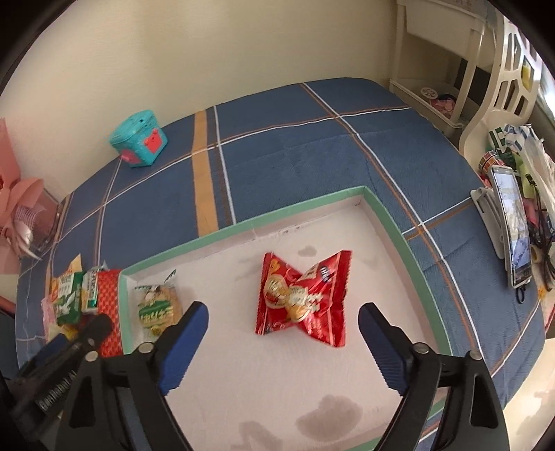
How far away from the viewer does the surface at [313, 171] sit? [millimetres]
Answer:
251 millimetres
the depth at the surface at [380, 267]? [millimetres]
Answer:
191 millimetres
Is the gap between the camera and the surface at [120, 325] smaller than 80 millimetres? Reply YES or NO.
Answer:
NO
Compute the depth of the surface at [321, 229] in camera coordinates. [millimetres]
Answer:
216 millimetres
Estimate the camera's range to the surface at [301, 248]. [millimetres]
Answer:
210 millimetres
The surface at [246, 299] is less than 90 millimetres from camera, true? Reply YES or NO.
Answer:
NO
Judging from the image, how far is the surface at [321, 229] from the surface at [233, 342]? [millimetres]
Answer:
141 millimetres
